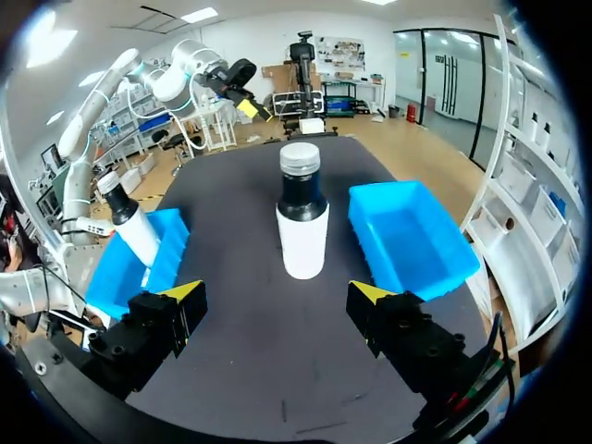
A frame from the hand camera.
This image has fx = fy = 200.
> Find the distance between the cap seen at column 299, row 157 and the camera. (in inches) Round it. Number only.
7
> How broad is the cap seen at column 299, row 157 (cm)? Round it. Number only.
4
